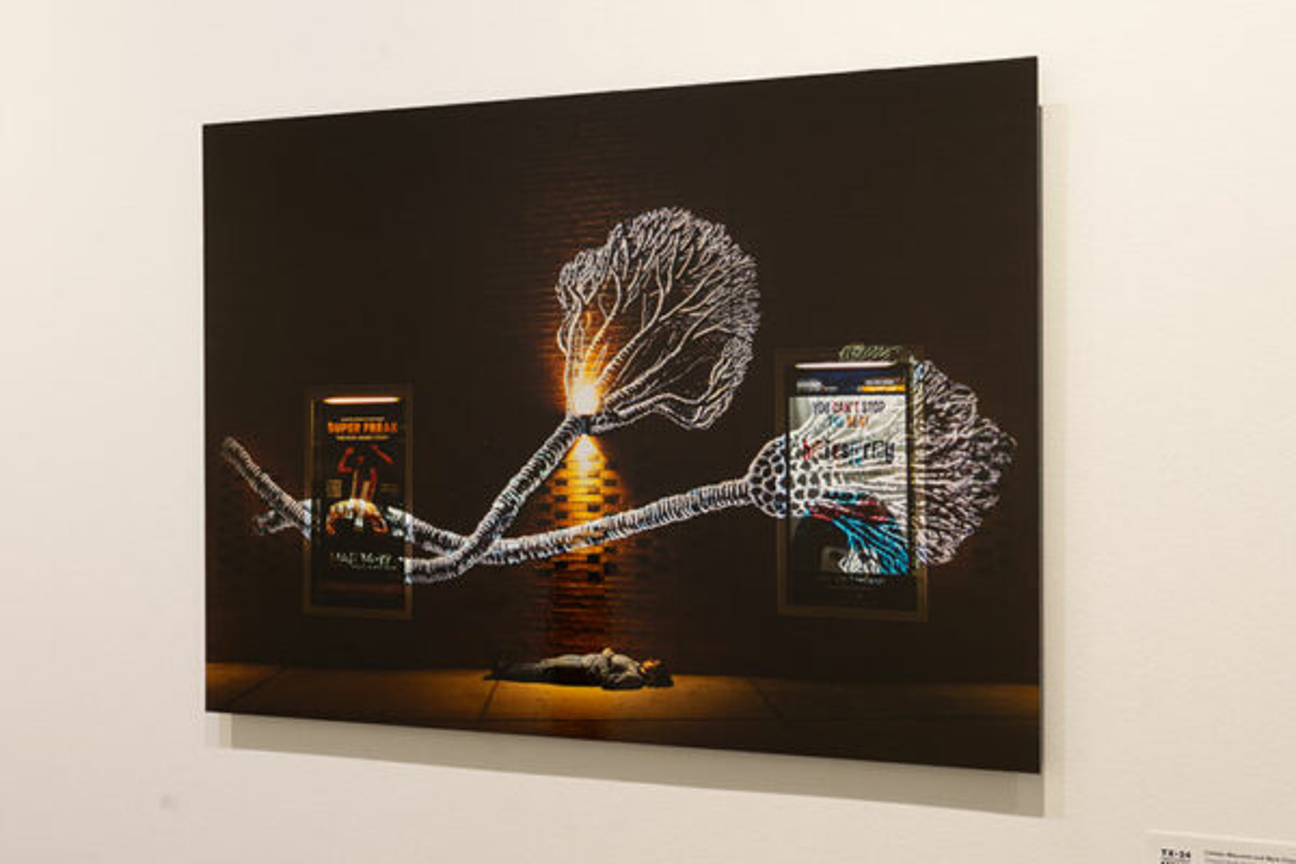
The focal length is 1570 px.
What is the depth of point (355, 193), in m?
1.573
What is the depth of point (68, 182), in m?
1.687
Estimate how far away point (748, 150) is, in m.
1.469
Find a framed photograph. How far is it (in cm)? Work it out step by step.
Position in the image: (638, 415)
Endpoints: (210, 415), (1033, 415)
Size in pixels = 1033 - 210 = 823 px
True size ≈ 78.0 cm
Depth = focal length · true size / size in pixels = 1570 · 78.0 / 823 = 148.8 cm
